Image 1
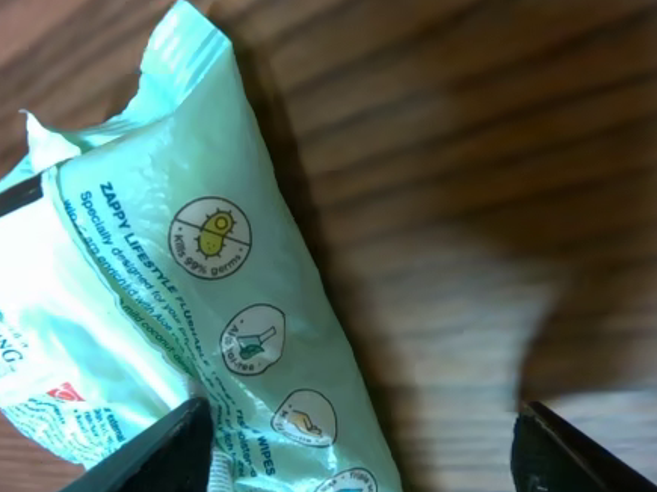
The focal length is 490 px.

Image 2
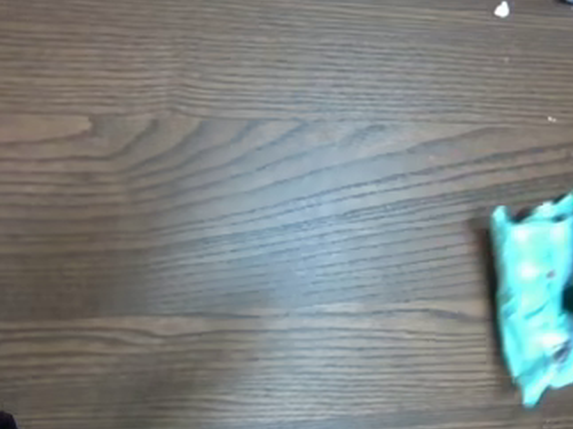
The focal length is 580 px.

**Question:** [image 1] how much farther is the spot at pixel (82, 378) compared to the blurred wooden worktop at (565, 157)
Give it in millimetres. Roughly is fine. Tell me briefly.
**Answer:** 20 millimetres behind.

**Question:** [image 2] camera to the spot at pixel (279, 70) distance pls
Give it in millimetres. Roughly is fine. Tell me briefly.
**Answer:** Its depth is about 379 millimetres.

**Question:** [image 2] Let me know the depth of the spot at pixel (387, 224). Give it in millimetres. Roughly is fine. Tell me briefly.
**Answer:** It's about 380 millimetres away.

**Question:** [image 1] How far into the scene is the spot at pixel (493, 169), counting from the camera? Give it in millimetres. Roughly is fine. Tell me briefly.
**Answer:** The depth is 83 millimetres.

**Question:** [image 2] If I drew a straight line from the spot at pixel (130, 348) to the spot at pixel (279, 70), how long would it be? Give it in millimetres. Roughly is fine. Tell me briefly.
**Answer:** I'd say 198 millimetres.

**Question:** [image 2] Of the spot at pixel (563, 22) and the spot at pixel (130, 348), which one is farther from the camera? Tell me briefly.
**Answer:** The spot at pixel (563, 22) is further.

